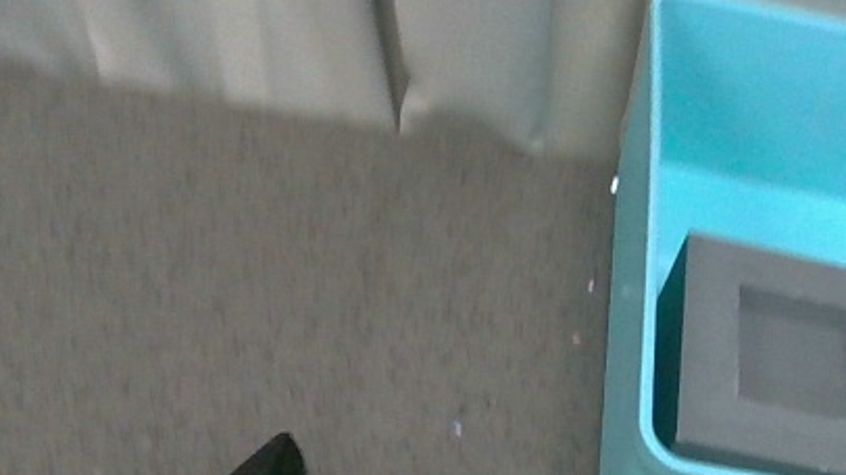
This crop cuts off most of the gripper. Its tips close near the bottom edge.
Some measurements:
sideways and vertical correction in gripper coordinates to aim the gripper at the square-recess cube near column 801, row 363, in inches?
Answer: 3.5 inches right, 4.1 inches down
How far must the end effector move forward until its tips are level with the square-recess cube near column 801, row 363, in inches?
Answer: 6.8 inches
